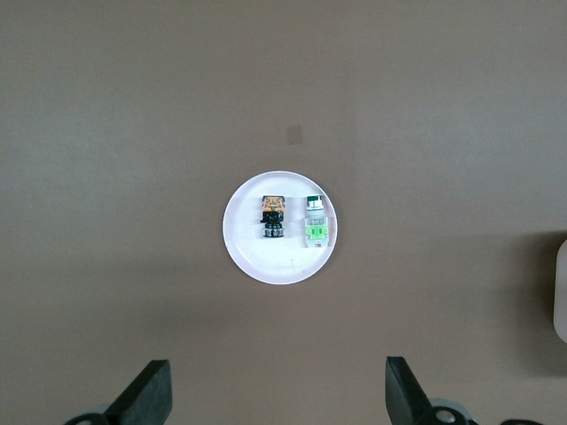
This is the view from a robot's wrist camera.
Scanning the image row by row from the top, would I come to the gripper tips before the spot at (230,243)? No
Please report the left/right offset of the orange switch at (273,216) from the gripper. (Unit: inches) Left by 1.5 in
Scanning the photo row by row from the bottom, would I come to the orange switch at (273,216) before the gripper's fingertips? No
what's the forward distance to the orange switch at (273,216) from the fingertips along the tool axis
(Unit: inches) 16.6 in
